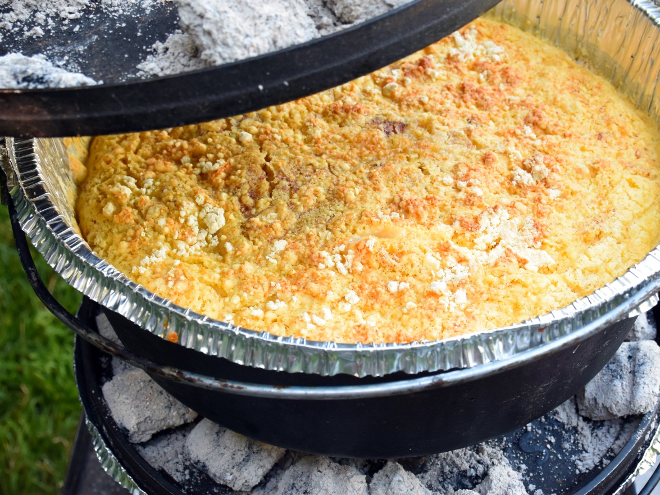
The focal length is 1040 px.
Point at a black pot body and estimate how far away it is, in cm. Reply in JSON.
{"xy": [389, 411], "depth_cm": 42.3}
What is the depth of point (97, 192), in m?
0.485
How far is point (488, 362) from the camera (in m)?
0.390
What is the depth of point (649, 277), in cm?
40.0
